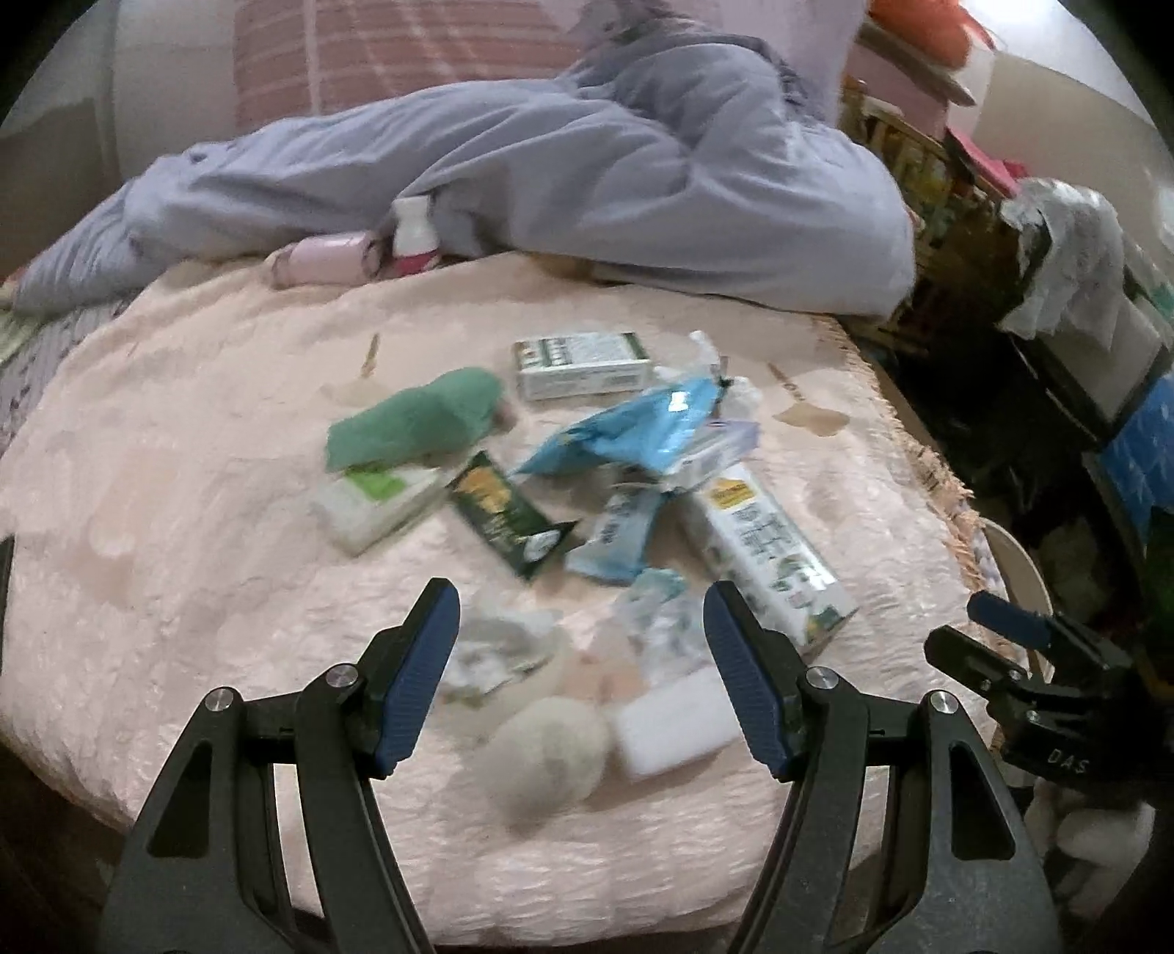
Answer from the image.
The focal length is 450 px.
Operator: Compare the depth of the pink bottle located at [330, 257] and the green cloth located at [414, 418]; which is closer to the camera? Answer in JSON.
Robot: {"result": "green cloth"}
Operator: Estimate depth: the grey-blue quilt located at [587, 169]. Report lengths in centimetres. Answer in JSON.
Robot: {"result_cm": 35.5}
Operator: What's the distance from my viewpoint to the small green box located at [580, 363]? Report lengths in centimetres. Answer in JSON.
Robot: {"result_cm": 34.1}
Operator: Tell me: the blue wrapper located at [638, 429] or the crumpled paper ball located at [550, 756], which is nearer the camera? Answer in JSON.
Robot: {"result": "crumpled paper ball"}
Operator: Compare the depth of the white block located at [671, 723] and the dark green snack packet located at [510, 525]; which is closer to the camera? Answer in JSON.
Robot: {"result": "white block"}
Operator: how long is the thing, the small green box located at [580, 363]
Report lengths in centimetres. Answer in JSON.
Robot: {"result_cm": 10.6}
